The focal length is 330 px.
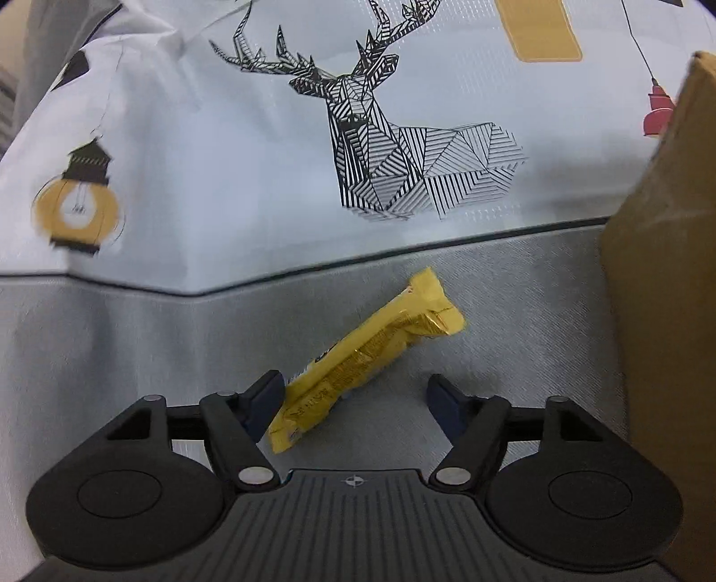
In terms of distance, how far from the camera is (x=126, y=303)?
0.175 m

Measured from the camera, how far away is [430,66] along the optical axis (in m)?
0.192

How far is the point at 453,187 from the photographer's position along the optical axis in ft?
0.636

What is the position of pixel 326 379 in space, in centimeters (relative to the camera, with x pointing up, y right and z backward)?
(-3.9, -1.4, -15.9)

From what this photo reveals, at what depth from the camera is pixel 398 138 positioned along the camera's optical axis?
0.206m

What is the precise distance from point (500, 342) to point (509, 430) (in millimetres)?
87

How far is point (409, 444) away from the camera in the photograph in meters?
0.156

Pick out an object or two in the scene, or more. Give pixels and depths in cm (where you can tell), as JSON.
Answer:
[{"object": "white sofa cover", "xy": [268, 148], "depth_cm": 22.8}, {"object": "cardboard box", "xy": [666, 278]}, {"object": "yellow snack bar", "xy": [371, 353], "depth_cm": 15.2}]

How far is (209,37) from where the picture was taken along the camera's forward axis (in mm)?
196

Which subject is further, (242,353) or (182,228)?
(182,228)

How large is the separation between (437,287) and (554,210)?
10.1 cm

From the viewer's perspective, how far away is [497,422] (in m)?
0.077

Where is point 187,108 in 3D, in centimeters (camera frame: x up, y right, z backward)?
(16.5, -14.4, -22.7)

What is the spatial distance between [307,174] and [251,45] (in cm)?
12.5

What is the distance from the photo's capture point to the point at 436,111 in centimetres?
20.1

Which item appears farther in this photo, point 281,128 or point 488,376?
point 281,128

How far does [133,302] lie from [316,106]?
7.28 inches

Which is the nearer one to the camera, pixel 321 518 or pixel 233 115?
pixel 321 518
